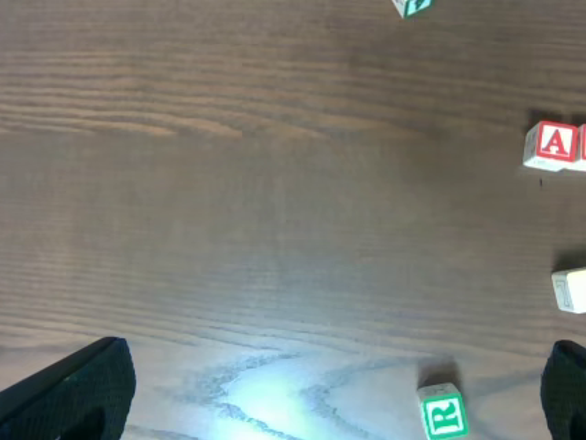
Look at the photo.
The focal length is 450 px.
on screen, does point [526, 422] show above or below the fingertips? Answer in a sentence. In the picture, point [526, 422] is below the fingertips.
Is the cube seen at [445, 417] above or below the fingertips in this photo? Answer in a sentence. In the photo, the cube seen at [445, 417] is below the fingertips.
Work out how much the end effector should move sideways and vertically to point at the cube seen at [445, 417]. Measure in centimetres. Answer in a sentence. Move 8.0 centimeters right and 20.4 centimeters down.
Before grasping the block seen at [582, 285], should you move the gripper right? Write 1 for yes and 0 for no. 1
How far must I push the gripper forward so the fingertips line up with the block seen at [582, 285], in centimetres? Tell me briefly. About 19.8 centimeters, forward only.
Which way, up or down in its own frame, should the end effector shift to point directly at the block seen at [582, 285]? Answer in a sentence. Go down.
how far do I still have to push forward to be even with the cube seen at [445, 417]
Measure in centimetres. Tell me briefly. 14.7 centimeters or so.
